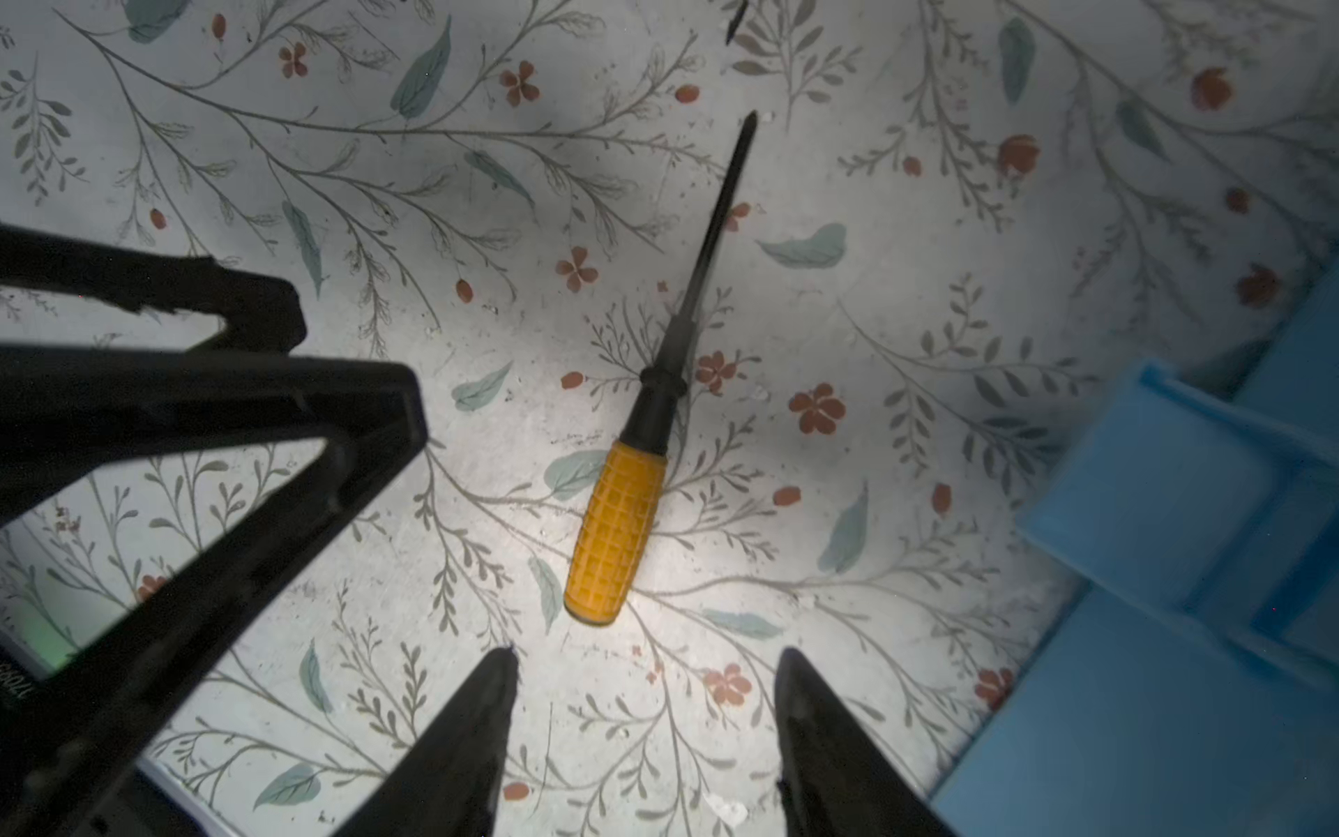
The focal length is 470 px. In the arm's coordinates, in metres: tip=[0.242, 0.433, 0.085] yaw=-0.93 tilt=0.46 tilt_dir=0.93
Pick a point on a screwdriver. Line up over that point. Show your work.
Screwdriver: pixel (616, 532)
Where the gripper would land: (669, 554)
Offset right in the picture ≈ -0.015 m
Offset up in the picture ≈ 0.014 m
Picture right, in the arm's axes = (cos(yaw), sin(yaw)) = (cos(-0.93), sin(-0.93)) = (0.598, -0.802)
Picture up, in the arm's axes = (-sin(yaw), cos(yaw)) = (0.802, 0.598)
Move = offset right × picture right + offset up × picture up = -0.015 × (0.598, -0.802) + 0.014 × (0.802, 0.598) = (0.002, 0.020) m
Goal = tip + move = (0.242, 0.433) + (0.002, 0.020) = (0.244, 0.453) m
Length of the move = √(0.002² + 0.020²) = 0.02010 m
Already lined up (within 0.02 m)? 0.02010 ≥ 0.02, so no
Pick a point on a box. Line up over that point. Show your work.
Box: pixel (1160, 579)
Where the gripper would land: (669, 554)
Offset right in the picture ≈ 0.120 m
Offset up in the picture ≈ 0.012 m, after correcting for the viewing angle (in raw pixels, the point is below the landing spot)
Picture right, in the arm's axes = (cos(yaw), sin(yaw)) = (cos(-0.93), sin(-0.93)) = (0.598, -0.802)
Picture up, in the arm's axes = (-sin(yaw), cos(yaw)) = (0.802, 0.598)
Move = offset right × picture right + offset up × picture up = 0.120 × (0.598, -0.802) + 0.012 × (0.802, 0.598) = (0.081, -0.089) m
Goal = tip + move = (0.242, 0.433) + (0.081, -0.089) = (0.323, 0.344) m
Length of the move = √(0.081² + (-0.089)²) = 0.120 m
Already lined up (within 0.02 m)? 0.120 ≥ 0.02, so no
